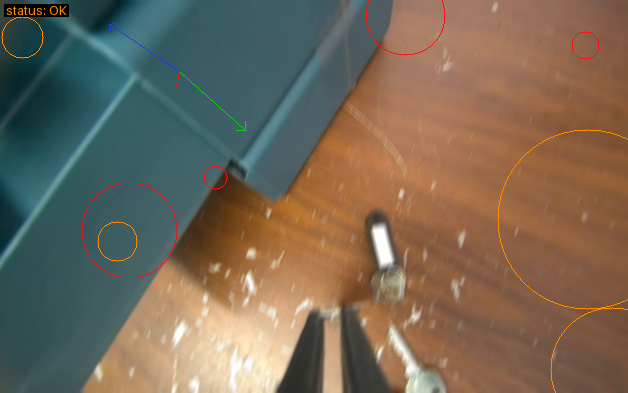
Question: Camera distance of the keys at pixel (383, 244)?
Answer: 185 mm.

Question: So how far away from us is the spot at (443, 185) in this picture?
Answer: 202 mm.

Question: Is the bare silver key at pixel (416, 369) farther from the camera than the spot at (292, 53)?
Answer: Yes.

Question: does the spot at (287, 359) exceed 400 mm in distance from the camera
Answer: No.

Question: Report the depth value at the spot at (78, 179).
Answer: 75 mm.

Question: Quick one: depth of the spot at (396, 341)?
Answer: 168 mm.

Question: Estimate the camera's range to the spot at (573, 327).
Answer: 160 mm.

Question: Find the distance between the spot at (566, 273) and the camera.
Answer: 171 mm.

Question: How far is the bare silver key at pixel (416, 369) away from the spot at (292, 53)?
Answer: 215 mm.

